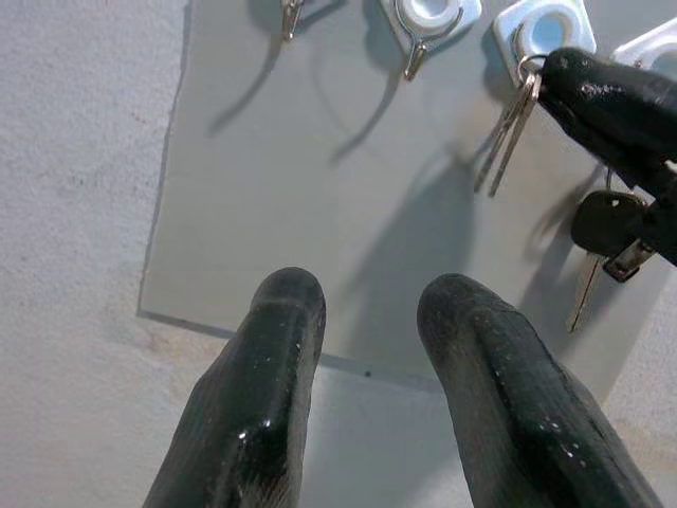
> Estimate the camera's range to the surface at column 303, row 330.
0.074 meters or so.
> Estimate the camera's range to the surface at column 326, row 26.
0.209 meters or so.
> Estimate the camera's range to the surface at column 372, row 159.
0.229 meters or so.
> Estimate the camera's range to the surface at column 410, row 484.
0.299 meters or so.
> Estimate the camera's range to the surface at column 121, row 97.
0.218 meters or so.
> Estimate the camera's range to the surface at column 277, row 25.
0.208 meters or so.
